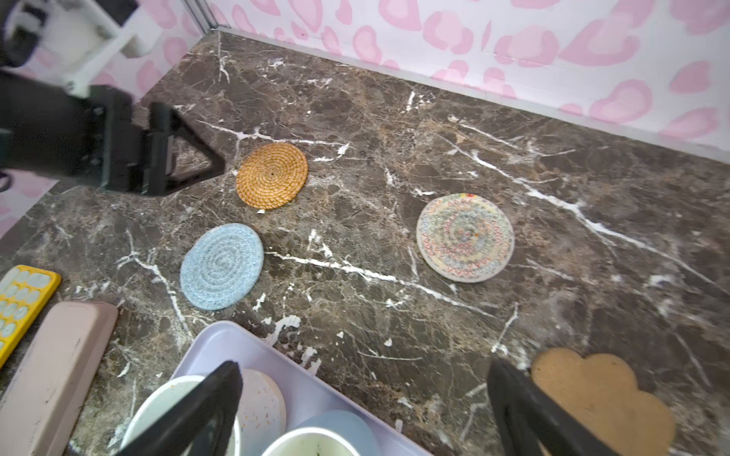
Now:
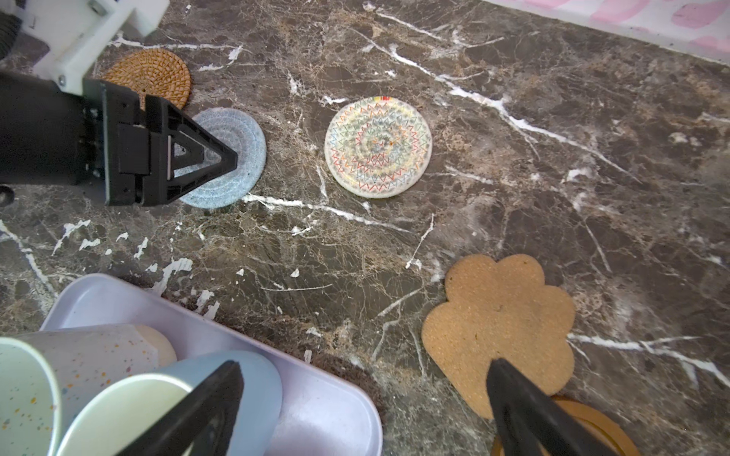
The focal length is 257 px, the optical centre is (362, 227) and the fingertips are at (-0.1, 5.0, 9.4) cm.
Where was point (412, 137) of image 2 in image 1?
[495, 231]
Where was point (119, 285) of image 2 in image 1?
[243, 334]
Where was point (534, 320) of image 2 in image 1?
[630, 426]
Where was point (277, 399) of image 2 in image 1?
out of view
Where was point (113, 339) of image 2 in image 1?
[255, 385]
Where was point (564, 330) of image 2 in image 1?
[664, 442]
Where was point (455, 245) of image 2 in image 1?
[540, 335]
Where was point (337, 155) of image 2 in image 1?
[428, 241]
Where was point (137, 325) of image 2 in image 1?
[260, 373]
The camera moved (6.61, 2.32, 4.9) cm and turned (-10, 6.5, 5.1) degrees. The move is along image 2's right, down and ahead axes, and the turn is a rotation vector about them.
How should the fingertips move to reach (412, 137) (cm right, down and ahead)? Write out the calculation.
In image 1: (495, 231)
Lens distortion: small
Corrected for the turn = (495, 231) rotated by (10, -6.5, -5.1) degrees = (460, 176)
Disparity in x = 460 - 412 = 48 px
Pixels from centre = 460 - 362 = 98 px
Depth = (focal length * move right - pixels from centre * move ahead) / disparity = (257 * 6.61 - 98 * 4.9) / 48 = (1698.77 - 480.2) / 48 = 1218.57 / 48 = 25.4 cm
Right of the camera ~ 5.0 cm
Down from the camera ~ -8.4 cm
Offset = (right, down, depth) - fingertips = (5.0, -8.4, 25.4) - (-0.1, 5.0, 9.4) = (5.1, -13.4, 16.0) cm
Between the fingers? no
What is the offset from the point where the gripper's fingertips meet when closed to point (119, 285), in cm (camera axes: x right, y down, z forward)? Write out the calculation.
In image 1: (243, 334)
Lens distortion: small
Corrected for the turn = (243, 334) rotated by (10, -6.5, -5.1) degrees = (222, 300)
Disparity in x = 222 - 119 = 103 px
Pixels from centre = 222 - 362 = -140 px
Depth = (focal length * move right - pixels from centre * move ahead) / disparity = (257 * 6.61 - (-140) * 4.9) / 103 = (1698.77 - (-686)) / 103 = 2384.77 / 103 = 23.2 cm
Right of the camera ~ -22.0 cm
Down from the camera ~ 4.9 cm
Offset = (right, down, depth) - fingertips = (-22.0, 4.9, 23.2) - (-0.1, 5.0, 9.4) = (-21.9, -0.1, 13.8) cm
Between the fingers? no
